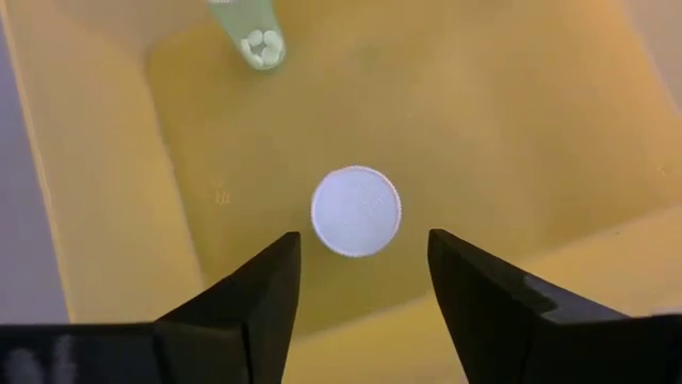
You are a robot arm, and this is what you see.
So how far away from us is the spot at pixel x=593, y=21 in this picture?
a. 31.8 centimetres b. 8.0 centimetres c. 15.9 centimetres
c

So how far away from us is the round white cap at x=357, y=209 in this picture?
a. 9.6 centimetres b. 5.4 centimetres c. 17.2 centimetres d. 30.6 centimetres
a

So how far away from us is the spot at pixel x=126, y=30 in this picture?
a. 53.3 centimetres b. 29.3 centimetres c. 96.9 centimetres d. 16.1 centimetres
d

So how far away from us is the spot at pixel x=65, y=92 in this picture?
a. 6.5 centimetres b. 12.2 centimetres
b

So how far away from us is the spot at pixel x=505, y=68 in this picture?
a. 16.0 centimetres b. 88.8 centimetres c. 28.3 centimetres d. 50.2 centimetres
a

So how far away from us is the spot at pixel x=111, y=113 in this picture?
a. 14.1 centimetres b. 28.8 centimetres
a

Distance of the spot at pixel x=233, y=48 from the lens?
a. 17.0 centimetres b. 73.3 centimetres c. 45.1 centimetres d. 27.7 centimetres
a

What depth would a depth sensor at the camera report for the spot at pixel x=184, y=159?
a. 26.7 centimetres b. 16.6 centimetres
b

